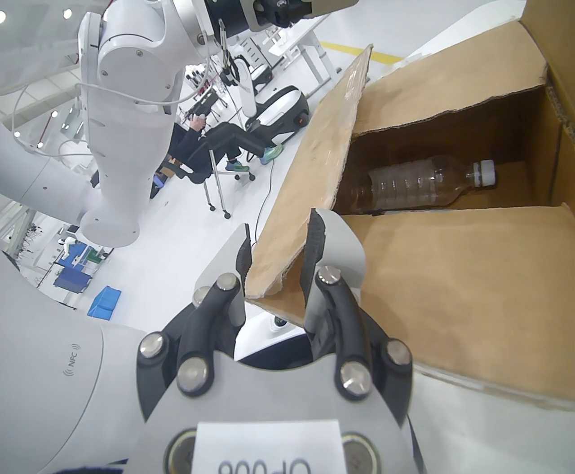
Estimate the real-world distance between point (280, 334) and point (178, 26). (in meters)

0.71 m

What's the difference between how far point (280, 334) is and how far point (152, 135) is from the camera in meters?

0.36 m

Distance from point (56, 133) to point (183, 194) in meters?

4.01 m

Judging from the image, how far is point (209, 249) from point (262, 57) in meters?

4.21 m

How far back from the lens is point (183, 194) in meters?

3.66 m

